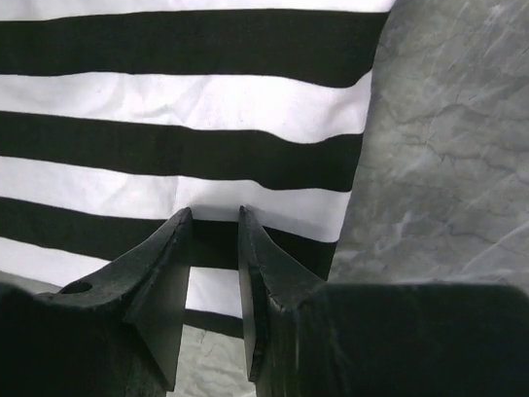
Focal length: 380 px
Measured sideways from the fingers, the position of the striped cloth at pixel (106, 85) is 4.0 centimeters to the left.
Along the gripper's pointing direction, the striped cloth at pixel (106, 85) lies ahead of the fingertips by 3.5 centimeters.
